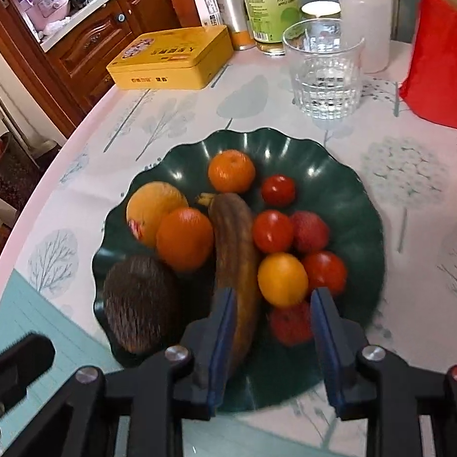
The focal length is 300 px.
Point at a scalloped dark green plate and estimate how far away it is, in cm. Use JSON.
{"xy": [351, 193], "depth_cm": 23.6}
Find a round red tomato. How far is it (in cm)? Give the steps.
Position in the image: (272, 230)
Opposite edges: (252, 232), (293, 232)
Apparent size = 293 - 252 = 41 px
Actual size: about 2.8 cm
Depth = focal length * actual size / apparent size = 300 * 2.8 / 41 = 20.5 cm
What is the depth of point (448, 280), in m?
0.209
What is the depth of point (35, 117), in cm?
99.0
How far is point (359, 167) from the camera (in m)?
0.273
